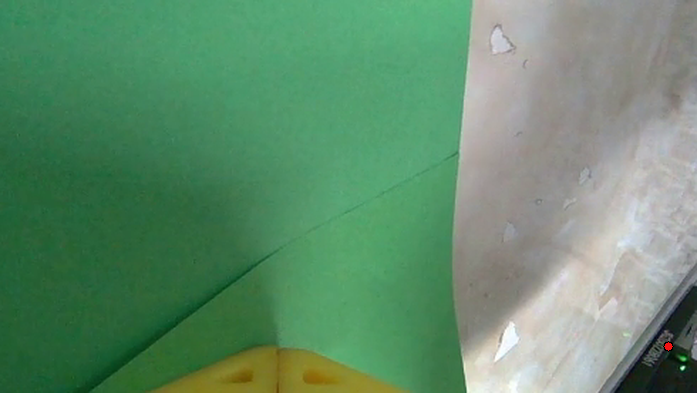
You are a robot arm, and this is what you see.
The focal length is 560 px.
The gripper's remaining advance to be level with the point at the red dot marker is 7.8 in.
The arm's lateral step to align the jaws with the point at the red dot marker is 9.7 in right.
